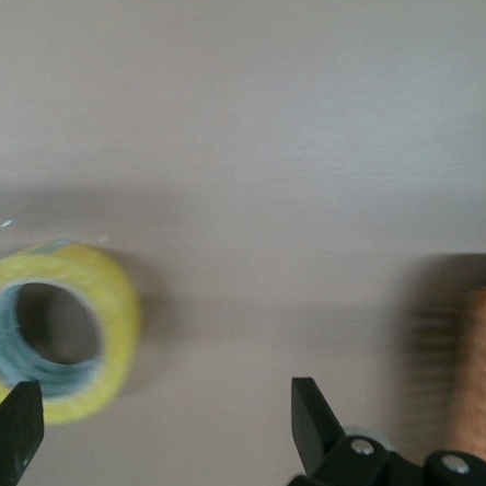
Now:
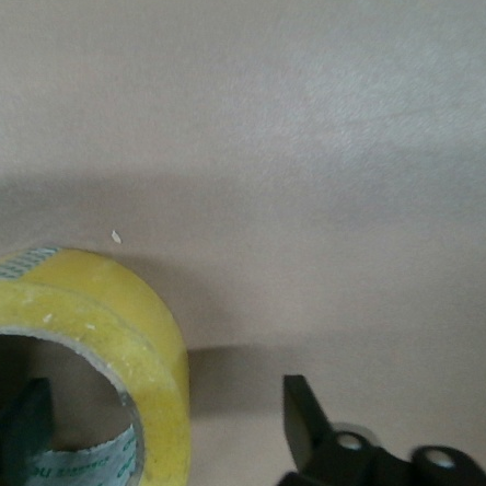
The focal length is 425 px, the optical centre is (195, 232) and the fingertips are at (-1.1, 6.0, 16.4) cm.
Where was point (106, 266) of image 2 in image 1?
[97, 253]
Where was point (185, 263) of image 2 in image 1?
[143, 256]
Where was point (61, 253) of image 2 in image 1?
[73, 244]
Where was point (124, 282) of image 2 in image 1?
[106, 263]
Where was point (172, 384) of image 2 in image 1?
[125, 316]
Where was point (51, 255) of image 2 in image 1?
[67, 244]
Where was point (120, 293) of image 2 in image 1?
[104, 268]
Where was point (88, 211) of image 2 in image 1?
[91, 221]
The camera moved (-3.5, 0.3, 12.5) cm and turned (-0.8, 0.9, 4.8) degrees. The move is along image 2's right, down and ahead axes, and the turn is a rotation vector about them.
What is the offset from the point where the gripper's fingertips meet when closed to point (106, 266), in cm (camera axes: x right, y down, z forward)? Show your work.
In image 1: (97, 253)
Lens distortion: small, but there's too little parallax to triangulate reliably
Depth ≈ 16.0 cm
Right of the camera = (x - centre x) · depth / focal length = (106 - 195) · 16.0 / 425 = -3.4 cm
Down from the camera = (y - centre y) · depth / focal length = (266 - 232) · 16.0 / 425 = 1.3 cm
From the fingertips = (right, down, depth) - fingertips = (-3.4, 1.3, 16.0) - (-1.1, 6.0, 16.4) = (-2.3, -4.7, -0.4) cm
Would the fingertips close on that exact spot? no
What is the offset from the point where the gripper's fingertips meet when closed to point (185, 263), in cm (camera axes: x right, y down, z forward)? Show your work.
In image 1: (143, 256)
Lens distortion: small
Without the rotation = (143, 256) rotated by (0.8, -0.9, -4.8) degrees = (138, 255)
Disparity in x = 138 - 185 = -47 px
Pixels from centre = 138 - 195 = -57 px
Depth = (focal length · move right - pixels from centre · move ahead) / disparity = (425 · (-3.5) - (-57) · 12.5) / (-47) = (-1487.5 - (-712.5)) / (-47) = -775 / (-47) = 16.5 cm
Right of the camera = (x - centre x) · depth / focal length = (185 - 195) · 16.5 / 425 = -0.4 cm
Down from the camera = (y - centre y) · depth / focal length = (263 - 232) · 16.5 / 425 = 1.2 cm
From the fingertips = (right, down, depth) - fingertips = (-0.4, 1.2, 16.5) - (-1.1, 6.0, 16.4) = (0.7, -4.8, 0.1) cm
Would the fingertips close on that exact spot? no
